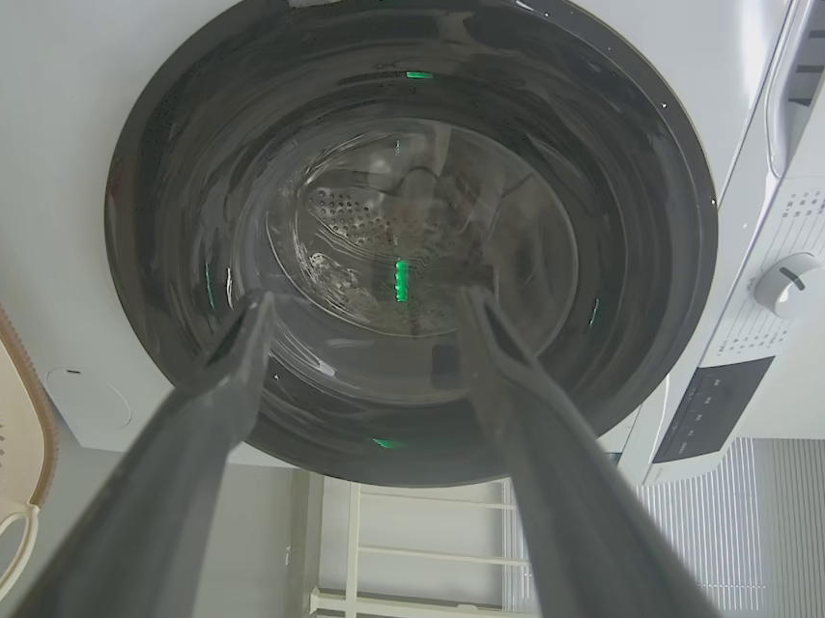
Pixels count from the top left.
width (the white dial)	5.9 centimetres
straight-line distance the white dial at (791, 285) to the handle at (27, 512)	72.9 centimetres
